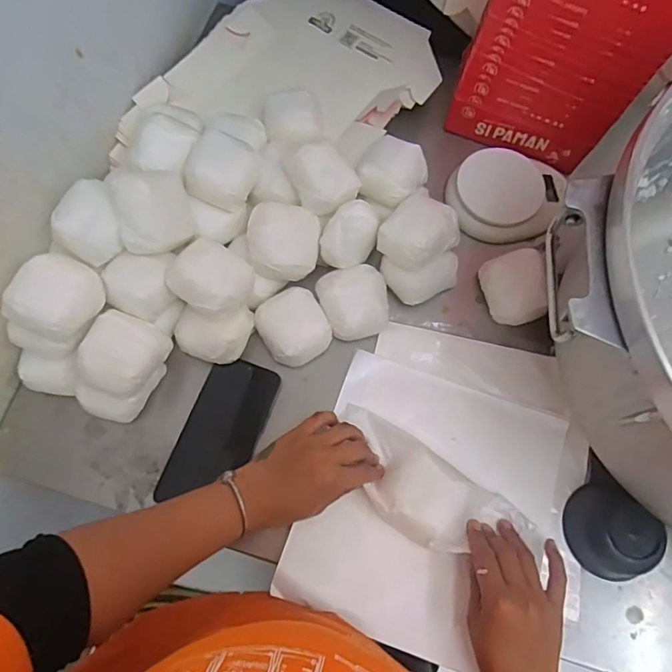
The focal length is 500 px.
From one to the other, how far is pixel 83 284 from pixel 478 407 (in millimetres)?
441

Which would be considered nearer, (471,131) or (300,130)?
(300,130)

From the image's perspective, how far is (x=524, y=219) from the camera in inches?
24.15

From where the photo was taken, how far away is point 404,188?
58.1 centimetres

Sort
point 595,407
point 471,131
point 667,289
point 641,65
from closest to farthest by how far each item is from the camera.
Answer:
point 595,407 → point 641,65 → point 667,289 → point 471,131

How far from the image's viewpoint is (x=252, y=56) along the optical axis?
67.2cm

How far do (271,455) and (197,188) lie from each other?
290 millimetres

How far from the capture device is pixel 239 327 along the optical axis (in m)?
0.545

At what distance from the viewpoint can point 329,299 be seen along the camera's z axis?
0.559 metres

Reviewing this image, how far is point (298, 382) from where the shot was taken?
1.882ft

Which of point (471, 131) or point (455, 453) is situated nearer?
point (455, 453)

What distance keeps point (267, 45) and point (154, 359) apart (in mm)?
458

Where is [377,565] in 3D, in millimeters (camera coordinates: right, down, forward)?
(40, 224, 490)

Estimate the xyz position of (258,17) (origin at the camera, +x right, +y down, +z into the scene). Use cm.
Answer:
(-10.7, -43.8, 68.9)

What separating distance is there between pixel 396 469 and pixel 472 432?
4.02 inches

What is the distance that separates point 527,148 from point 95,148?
1.725 feet

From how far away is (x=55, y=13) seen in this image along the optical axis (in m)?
0.464

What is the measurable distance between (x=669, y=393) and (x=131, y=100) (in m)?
0.632

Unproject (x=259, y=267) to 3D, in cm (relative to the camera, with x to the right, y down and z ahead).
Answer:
(-8.5, -7.6, 55.6)

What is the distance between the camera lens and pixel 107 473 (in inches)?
20.77

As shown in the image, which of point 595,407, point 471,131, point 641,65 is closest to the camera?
point 595,407

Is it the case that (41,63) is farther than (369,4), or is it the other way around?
(369,4)

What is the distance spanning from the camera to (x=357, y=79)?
2.199ft
